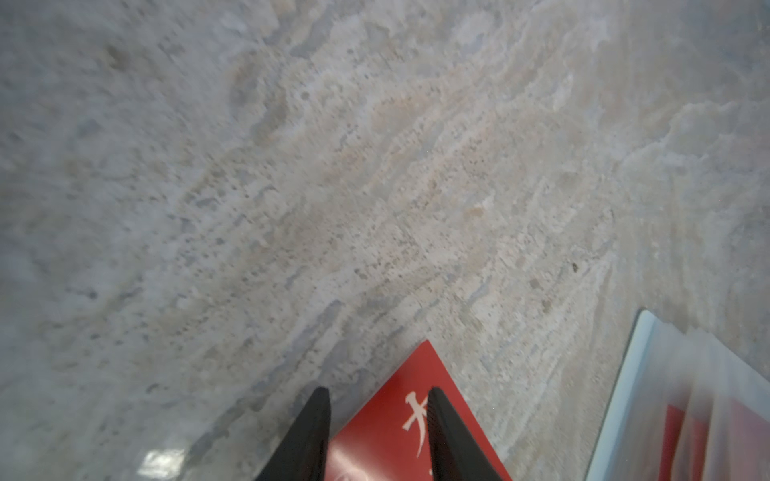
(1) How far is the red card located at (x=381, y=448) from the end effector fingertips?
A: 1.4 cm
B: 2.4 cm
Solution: B: 2.4 cm
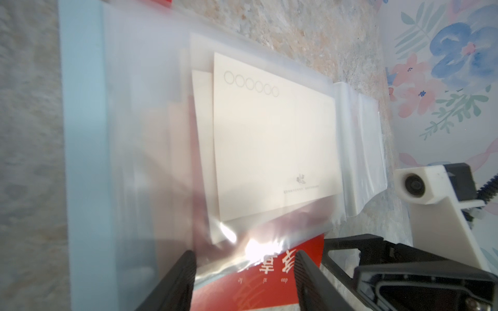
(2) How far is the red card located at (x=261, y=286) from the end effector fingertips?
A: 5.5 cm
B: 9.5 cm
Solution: A: 5.5 cm
